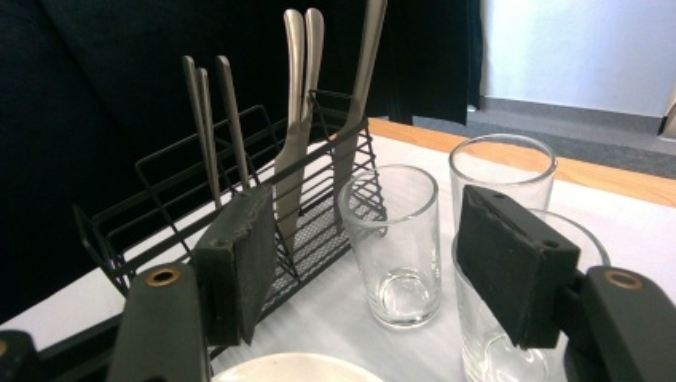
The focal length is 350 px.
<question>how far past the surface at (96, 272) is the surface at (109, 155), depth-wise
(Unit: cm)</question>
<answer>59.0 cm</answer>
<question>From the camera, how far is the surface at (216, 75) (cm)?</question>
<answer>109.9 cm</answer>
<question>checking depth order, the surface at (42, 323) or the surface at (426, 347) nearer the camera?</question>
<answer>The surface at (426, 347)</answer>
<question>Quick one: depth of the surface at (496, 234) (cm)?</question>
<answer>8.2 cm</answer>
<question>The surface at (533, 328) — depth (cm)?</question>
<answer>7.3 cm</answer>
